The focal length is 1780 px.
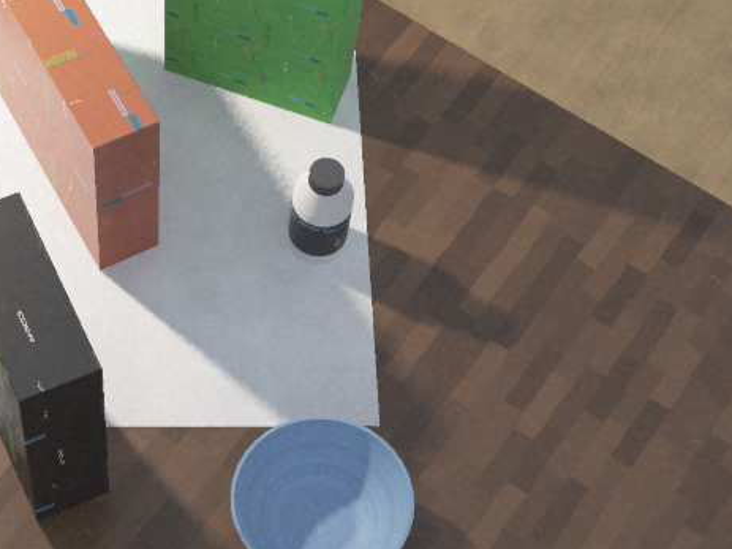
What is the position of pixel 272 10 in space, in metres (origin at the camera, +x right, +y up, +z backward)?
(-0.080, 0.225, -1.524)

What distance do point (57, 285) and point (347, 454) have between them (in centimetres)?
30.8

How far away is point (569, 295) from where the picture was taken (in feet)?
5.176

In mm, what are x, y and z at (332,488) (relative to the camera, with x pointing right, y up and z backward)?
(-27, -175, -1459)

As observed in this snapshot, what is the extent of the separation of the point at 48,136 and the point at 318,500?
1.255ft

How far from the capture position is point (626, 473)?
1.498 meters

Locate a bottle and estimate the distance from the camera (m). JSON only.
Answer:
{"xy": [320, 212], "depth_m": 1.496}

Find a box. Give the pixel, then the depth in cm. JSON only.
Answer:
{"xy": [59, 76], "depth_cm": 140.4}

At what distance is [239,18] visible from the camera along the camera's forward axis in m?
1.548

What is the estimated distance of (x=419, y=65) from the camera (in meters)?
1.684

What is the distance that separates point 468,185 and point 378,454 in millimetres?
301

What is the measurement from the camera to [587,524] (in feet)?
4.830

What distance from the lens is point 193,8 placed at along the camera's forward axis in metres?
1.558

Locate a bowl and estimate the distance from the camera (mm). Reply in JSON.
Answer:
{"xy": [321, 502], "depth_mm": 1452}

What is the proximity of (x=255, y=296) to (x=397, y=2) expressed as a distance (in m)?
1.318

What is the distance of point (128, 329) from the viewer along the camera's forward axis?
1515 mm

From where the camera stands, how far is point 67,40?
142.2 centimetres
